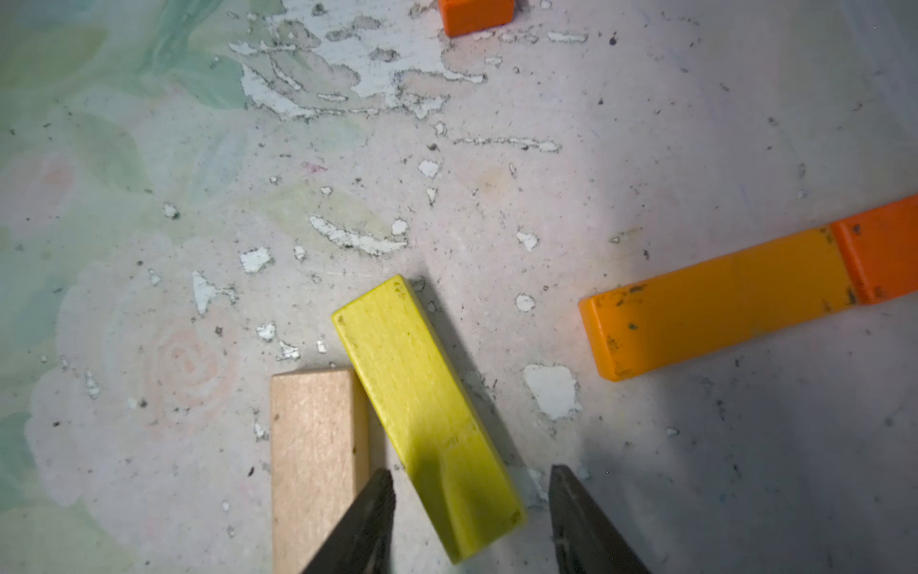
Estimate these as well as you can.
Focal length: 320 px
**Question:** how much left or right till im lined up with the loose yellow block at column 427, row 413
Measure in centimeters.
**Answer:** 1.3 left

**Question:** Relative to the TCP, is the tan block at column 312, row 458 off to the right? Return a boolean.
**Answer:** false

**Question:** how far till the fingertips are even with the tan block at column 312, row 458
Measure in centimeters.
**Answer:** 1.4

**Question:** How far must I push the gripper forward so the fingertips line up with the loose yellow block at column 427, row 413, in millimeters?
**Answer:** 19

